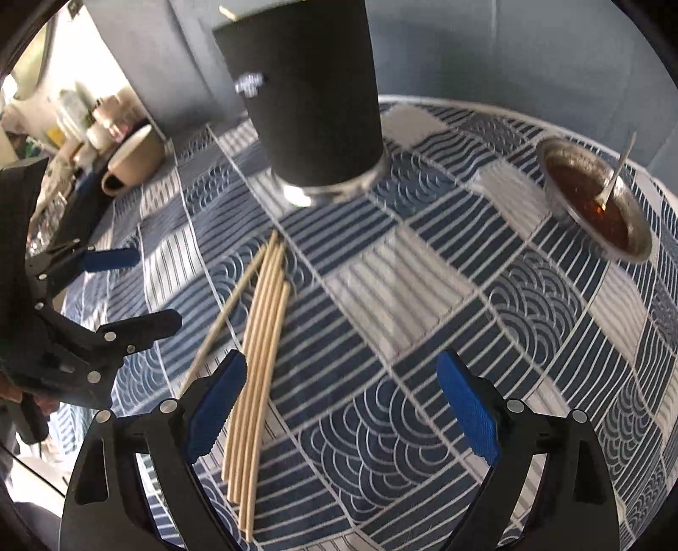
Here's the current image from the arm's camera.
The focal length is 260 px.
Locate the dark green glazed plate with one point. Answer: can't see any dark green glazed plate
Quick one: depth of the chopsticks at (259, 348)? No need to be exact. Don't use digits. Answer: six inches
